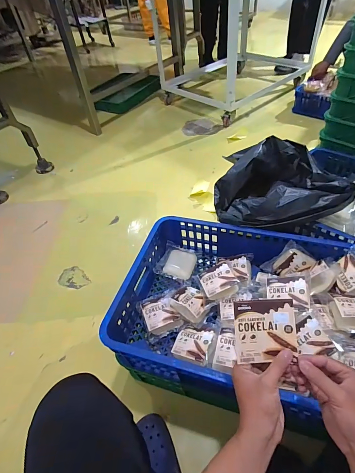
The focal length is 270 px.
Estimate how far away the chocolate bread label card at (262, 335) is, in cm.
40.5
